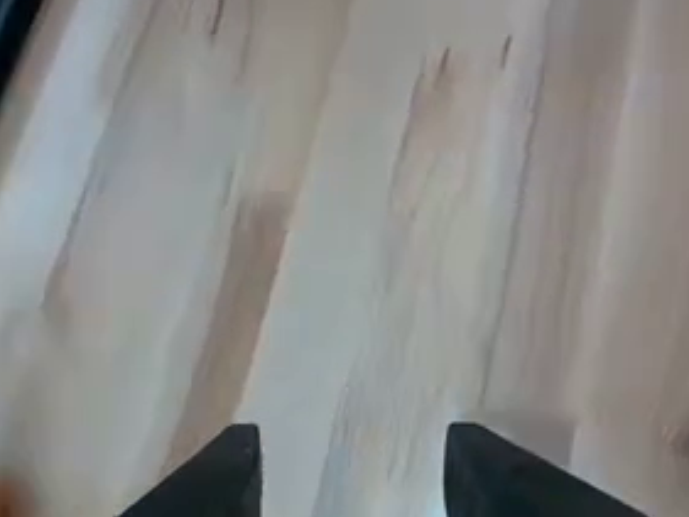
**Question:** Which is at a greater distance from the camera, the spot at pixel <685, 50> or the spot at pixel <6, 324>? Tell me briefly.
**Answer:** The spot at pixel <6, 324>, by depth.

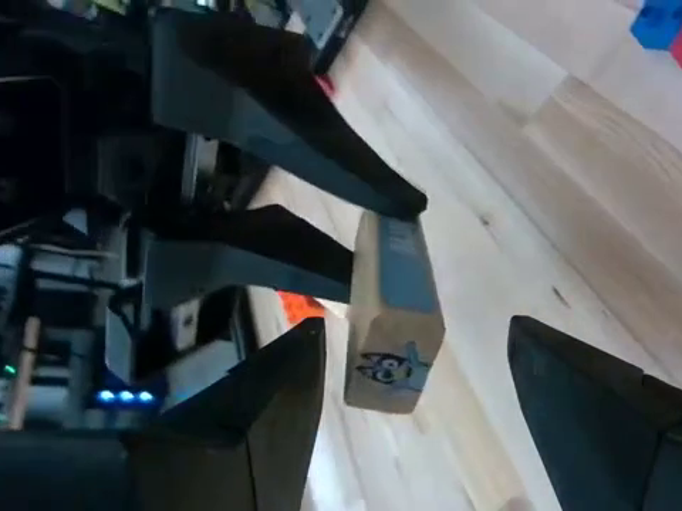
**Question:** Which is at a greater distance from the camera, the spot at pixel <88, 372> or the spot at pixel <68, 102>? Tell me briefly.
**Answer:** The spot at pixel <88, 372>, by depth.

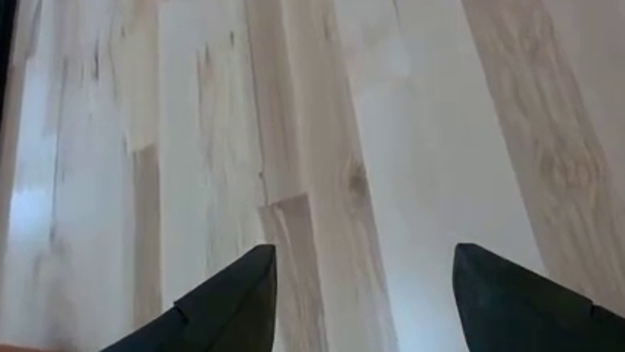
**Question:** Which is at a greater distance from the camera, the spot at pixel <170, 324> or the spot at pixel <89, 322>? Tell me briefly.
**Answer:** The spot at pixel <89, 322>, by depth.

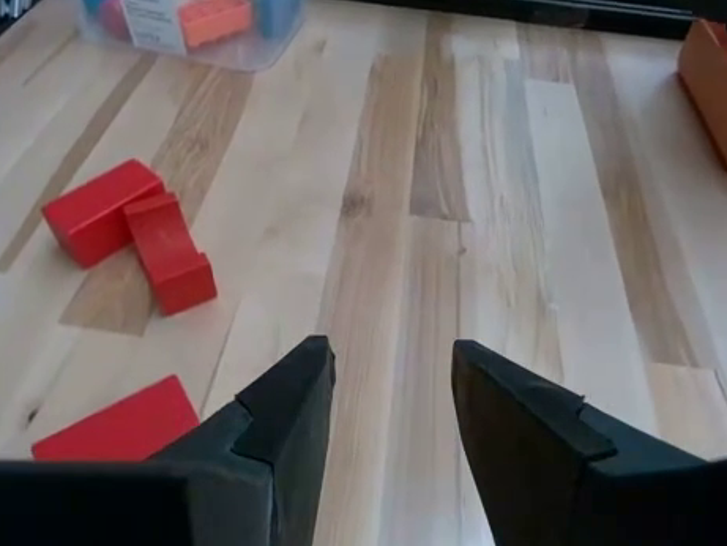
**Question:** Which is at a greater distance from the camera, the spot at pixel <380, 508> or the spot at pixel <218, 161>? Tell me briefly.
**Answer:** The spot at pixel <218, 161>, by depth.

